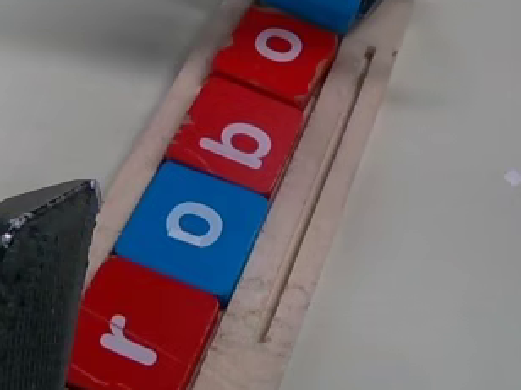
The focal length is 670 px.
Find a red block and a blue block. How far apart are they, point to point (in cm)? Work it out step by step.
Red block: at (144, 330), depth ≈ 14.8 cm
Blue block: at (193, 225), depth ≈ 16.4 cm
Difference across the image ≈ 2.4 cm
Depth difference = 16.4 - 14.8 = 1.6 cm
Total distance = sqrt(difference across the image^2 + depth difference^2) = sqrt(2.4^2 + 1.6^2) = 2.9 cm
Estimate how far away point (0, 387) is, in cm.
6.8
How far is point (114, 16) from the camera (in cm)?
20.5
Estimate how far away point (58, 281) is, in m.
0.085
